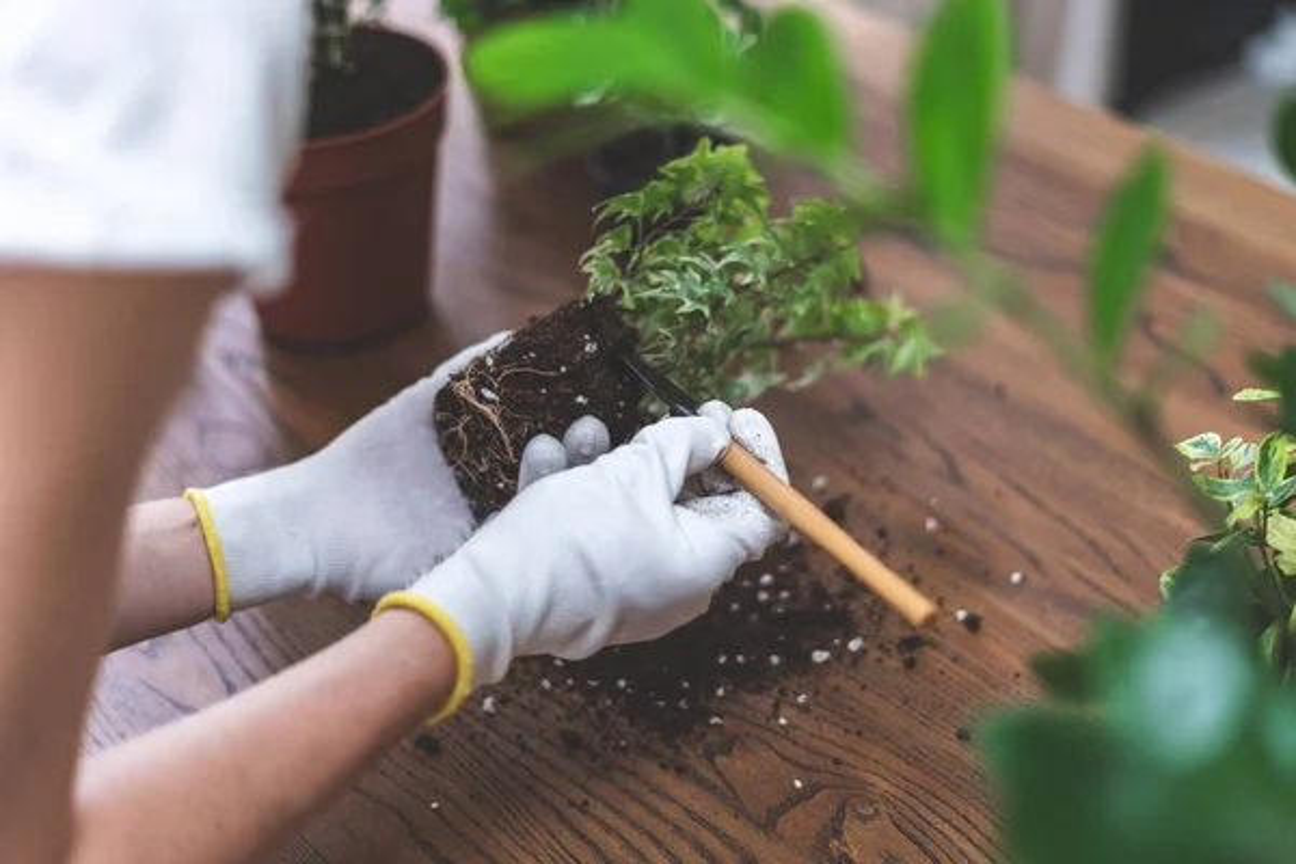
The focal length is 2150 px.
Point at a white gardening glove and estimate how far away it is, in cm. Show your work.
Position in the image: (359, 506)
Opposite edges: (212, 567), (592, 420)
Span in pixels = √((592 − 212)² + (567 − 420)²) = 407 px
True span ≈ 20.9 cm
Depth = focal length × true span ÷ span in pixels = 2150 × 20.9 ÷ 407 = 110.4 cm
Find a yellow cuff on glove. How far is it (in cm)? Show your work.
Position in the image: (212, 551)
Opposite edges: (197, 489), (227, 618)
Span in pixels = √((227 − 197)² + (618 − 489)²) = 132 px
True span ≈ 6.6 cm
Depth = focal length × true span ÷ span in pixels = 2150 × 6.6 ÷ 132 = 107.5 cm
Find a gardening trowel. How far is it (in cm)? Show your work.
Position in the image: (795, 506)
Opposite edges: (621, 355), (927, 623)
Span in pixels = √((927 − 621)² + (623 − 355)²) = 407 px
True span ≈ 19.2 cm
Depth = focal length × true span ÷ span in pixels = 2150 × 19.2 ÷ 407 = 101.4 cm
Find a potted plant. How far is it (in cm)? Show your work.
Position in the image: (677, 318)
Opposite edges: (439, 422), (854, 240)
Span in pixels = √((854 − 439)² + (422 − 240)²) = 453 px
True span ≈ 23.4 cm
Depth = focal length × true span ÷ span in pixels = 2150 × 23.4 ÷ 453 = 111.1 cm
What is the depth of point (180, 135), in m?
0.739
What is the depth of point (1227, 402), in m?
1.217
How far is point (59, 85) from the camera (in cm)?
73.8
